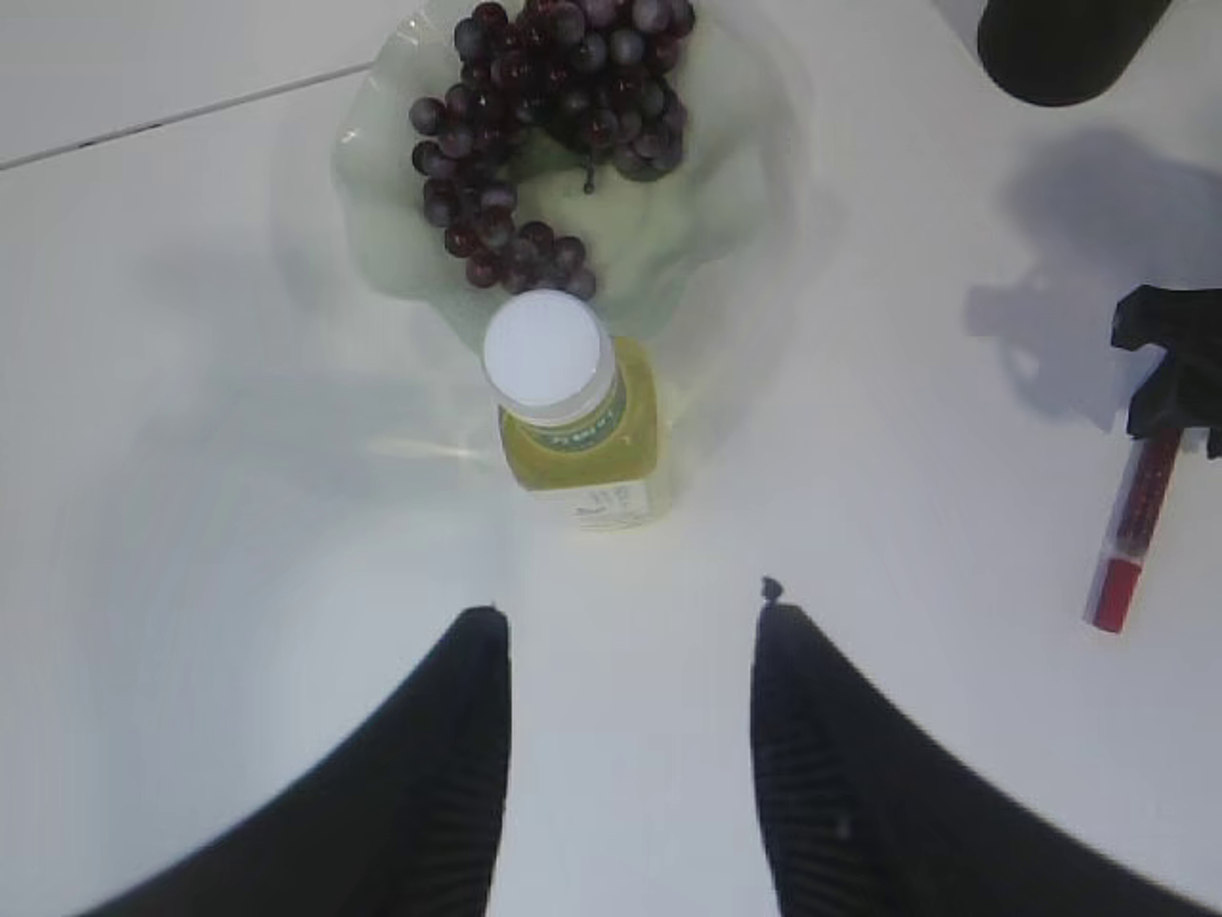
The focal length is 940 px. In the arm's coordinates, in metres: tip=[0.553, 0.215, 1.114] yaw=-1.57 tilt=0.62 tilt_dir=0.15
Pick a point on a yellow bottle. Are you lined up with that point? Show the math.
Yellow bottle: pixel (568, 411)
Going straight down, the gripper lands at: (691, 668)
Error right in the picture ≈ -0.034 m
Error up in the picture ≈ 0.078 m
Picture right, in the arm's axes = (cos(yaw), sin(yaw)) = (cos(-1.57), sin(-1.57)) = (0.001, -1.000)
Picture up, in the arm's axes = (-sin(yaw), cos(yaw)) = (1.000, 0.001)
Move = error right × picture right + error up × picture up = -0.034 × (0.001, -1.000) + 0.078 × (1.000, 0.001) = (0.078, 0.034) m
Target = tip + move = (0.553, 0.215) + (0.078, 0.034) = (0.631, 0.249) m
Distance to move = √(0.078² + 0.034²) = 0.085 m
Lined up (within 0.02 m)? 0.085 ≥ 0.02, so no
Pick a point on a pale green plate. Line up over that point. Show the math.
Pale green plate: pixel (726, 170)
Going straight down, the gripper lands at: (691, 668)
Error right in the picture ≈ 0.020 m
Error up in the picture ≈ 0.245 m
Picture right, in the arm's axes = (cos(yaw), sin(yaw)) = (cos(-1.57), sin(-1.57)) = (0.001, -1.000)
Picture up, in the arm's axes = (-sin(yaw), cos(yaw)) = (1.000, 0.001)
Move = error right × picture right + error up × picture up = 0.020 × (0.001, -1.000) + 0.245 × (1.000, 0.001) = (0.245, -0.020) m
Target = tip + move = (0.553, 0.215) + (0.245, -0.020) = (0.798, 0.195) m
Distance to move = √(0.245² + (-0.020)²) = 0.246 m
Lined up before the move (within 0.02 m)? 0.246 ≥ 0.02, so no
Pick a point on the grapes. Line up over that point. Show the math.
Grapes: pixel (545, 115)
Going straight down, the gripper lands at: (691, 668)
Error right in the picture ≈ -0.070 m
Error up in the picture ≈ 0.268 m
Picture right, in the arm's axes = (cos(yaw), sin(yaw)) = (cos(-1.57), sin(-1.57)) = (0.001, -1.000)
Picture up, in the arm's axes = (-sin(yaw), cos(yaw)) = (1.000, 0.001)
Move = error right × picture right + error up × picture up = -0.070 × (0.001, -1.000) + 0.268 × (1.000, 0.001) = (0.268, 0.070) m
Target = tip + move = (0.553, 0.215) + (0.268, 0.070) = (0.821, 0.285) m
Distance to move = √(0.268² + 0.070²) = 0.277 m
Lined up before the move (within 0.02 m)? 0.277 ≥ 0.02, so no
